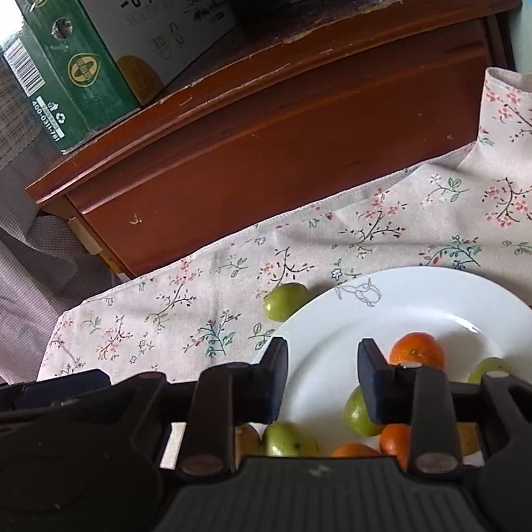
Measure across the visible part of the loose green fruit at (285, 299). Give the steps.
Real span ≈ 3.6 cm
Edge pixels: (267, 315), (303, 285)
Span in the image = √((303 − 267)² + (315 − 285)²) = 47 px
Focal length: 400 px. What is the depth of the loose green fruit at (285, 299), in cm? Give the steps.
Distance = focal length × real span / span in the image = 400 × 3.6 / 47 = 30.6 cm
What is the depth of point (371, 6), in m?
0.251
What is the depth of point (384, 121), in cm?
32.2
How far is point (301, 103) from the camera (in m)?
0.307
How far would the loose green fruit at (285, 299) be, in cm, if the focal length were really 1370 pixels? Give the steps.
Distance = focal length × real span / span in the image = 1370 × 3.6 / 47 = 104.9 cm
